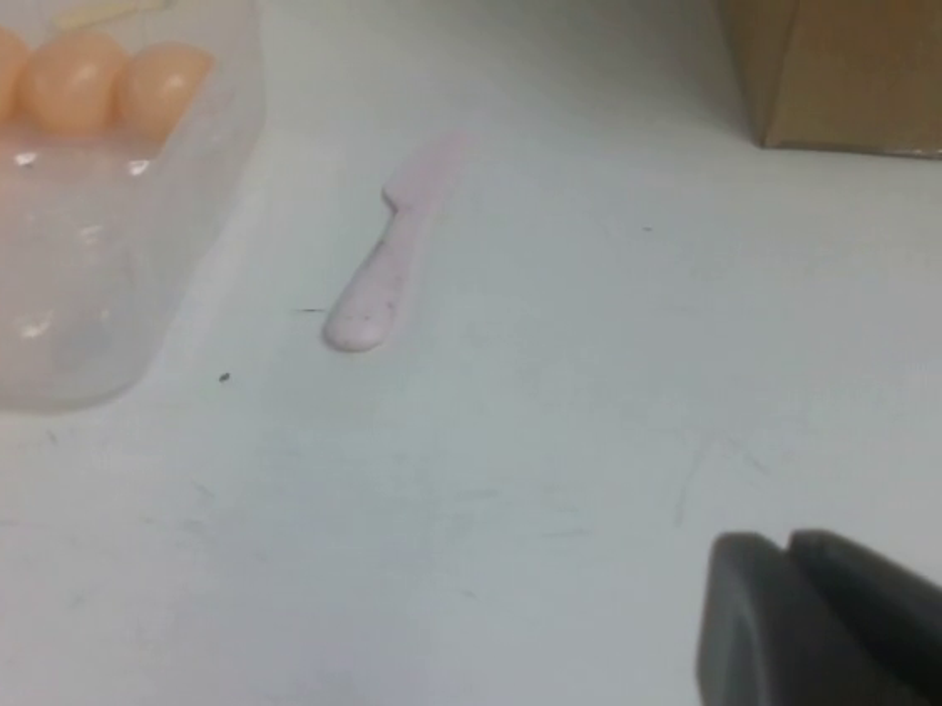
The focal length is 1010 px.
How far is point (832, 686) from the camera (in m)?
0.08
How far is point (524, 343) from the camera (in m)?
0.37
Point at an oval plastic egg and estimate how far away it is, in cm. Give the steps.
Position in the image: (69, 76)
Endpoints: (26, 71), (114, 91)
Size in pixels = √((114 - 26)² + (91 - 71)²) = 90 px
Physical size ≈ 3.8 cm
Depth = focal length · physical size / size in pixels = 1010 · 3.8 / 90 = 42.6 cm
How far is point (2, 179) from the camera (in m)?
0.45
